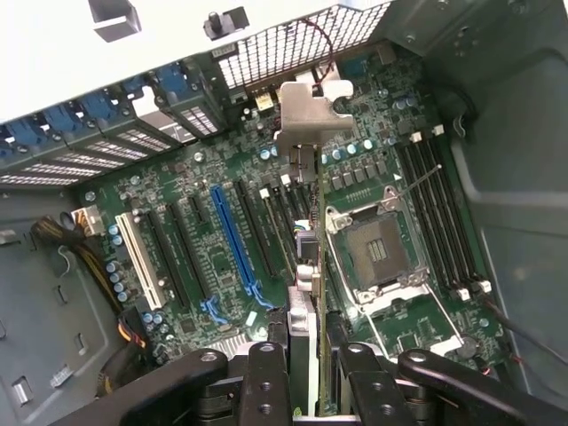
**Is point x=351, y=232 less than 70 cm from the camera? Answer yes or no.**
yes

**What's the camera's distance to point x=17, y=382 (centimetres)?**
19.2 cm

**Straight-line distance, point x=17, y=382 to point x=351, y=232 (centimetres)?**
25.1 cm

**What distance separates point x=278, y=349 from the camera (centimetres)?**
10.5 cm

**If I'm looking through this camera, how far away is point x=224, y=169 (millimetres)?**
304 mm

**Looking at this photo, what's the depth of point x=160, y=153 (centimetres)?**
30.1 cm

